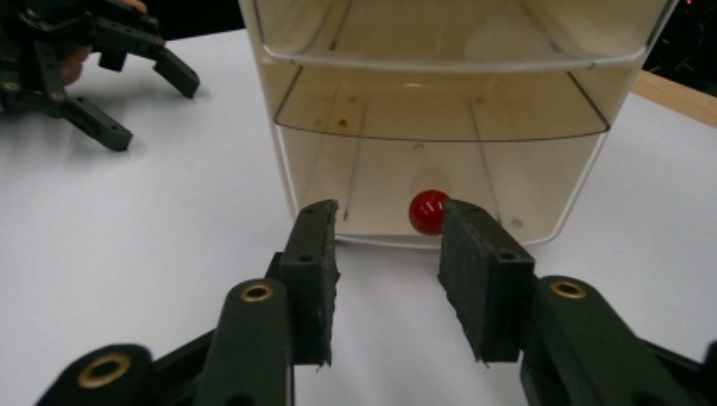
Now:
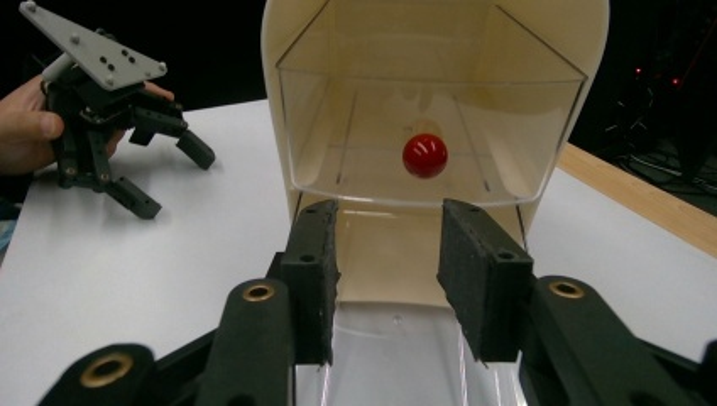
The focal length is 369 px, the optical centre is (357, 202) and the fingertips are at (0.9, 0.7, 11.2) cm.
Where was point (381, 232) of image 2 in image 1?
[397, 155]
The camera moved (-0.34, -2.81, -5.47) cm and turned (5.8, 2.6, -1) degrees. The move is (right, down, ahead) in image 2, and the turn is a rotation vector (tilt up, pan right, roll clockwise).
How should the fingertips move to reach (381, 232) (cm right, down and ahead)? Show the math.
Match in image 1: (397, 155)
Lens distortion: small
Without the rotation = (397, 155) rotated by (-5.8, -2.6, 1) degrees = (380, 193)
Shift in y = 193 − 232 = -39 px
Pixels from centre = 193 − 202 = -9 px
Depth = (focal length × move down − pixels from centre × move ahead) / shift = (369 × (-2.81) − (-9) × (-5.47)) / (-39) = (-1036.89 − 49.23) / (-39) = -1086.12 / (-39) = 27.8 cm
Right of the camera = (x − centre x) × depth / focal length = (381 − 357) × 27.8 / 369 = 1.8 cm
Down from the camera = (y − centre y) × depth / focal length = (232 − 202) × 27.8 / 369 = 2.3 cm
Offset = (right, down, depth) − fingertips = (1.8, 2.3, 27.8) − (0.9, 0.7, 11.2) = (0.9, 1.6, 16.6) cm
Between the fingers? no
